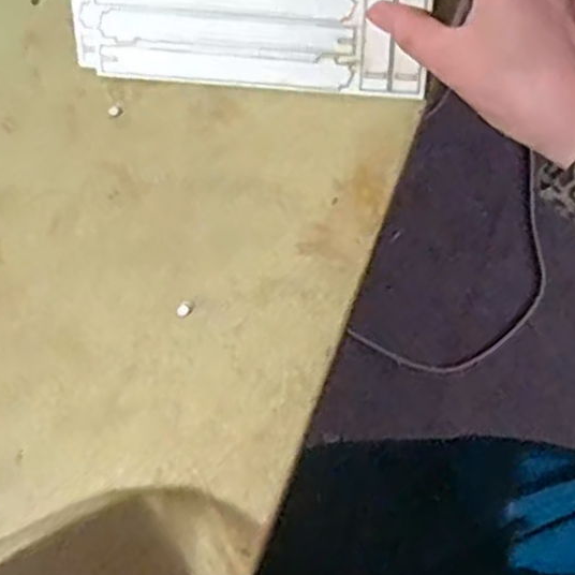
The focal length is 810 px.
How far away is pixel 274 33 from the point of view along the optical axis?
0.426m

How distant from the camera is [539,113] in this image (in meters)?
0.361

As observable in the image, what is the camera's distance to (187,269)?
0.407 m

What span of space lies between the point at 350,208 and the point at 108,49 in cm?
15.9

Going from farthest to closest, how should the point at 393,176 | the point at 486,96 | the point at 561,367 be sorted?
1. the point at 561,367
2. the point at 393,176
3. the point at 486,96

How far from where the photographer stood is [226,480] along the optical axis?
1.204 ft

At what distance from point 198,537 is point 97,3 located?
0.898 ft

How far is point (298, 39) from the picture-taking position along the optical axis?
1.393 feet

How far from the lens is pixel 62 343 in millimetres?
397

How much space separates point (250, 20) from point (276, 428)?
0.695 feet

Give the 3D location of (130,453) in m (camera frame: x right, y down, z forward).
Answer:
(-0.070, 0.074, 0.378)

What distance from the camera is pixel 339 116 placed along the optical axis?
0.428m

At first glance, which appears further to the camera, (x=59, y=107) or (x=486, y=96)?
(x=59, y=107)

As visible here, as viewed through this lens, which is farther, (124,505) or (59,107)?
(59,107)

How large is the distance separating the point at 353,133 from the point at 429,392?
2.469ft

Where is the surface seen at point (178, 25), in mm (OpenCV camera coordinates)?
(-58, -140, 429)

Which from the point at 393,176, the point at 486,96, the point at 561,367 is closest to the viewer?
the point at 486,96

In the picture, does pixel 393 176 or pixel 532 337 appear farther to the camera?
pixel 532 337

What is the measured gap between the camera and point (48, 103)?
446mm

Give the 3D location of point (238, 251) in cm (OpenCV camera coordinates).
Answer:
(-2.4, -1.8, 40.8)

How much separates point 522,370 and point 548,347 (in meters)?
0.049

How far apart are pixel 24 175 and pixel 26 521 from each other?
0.564 feet

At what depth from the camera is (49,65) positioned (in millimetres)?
455
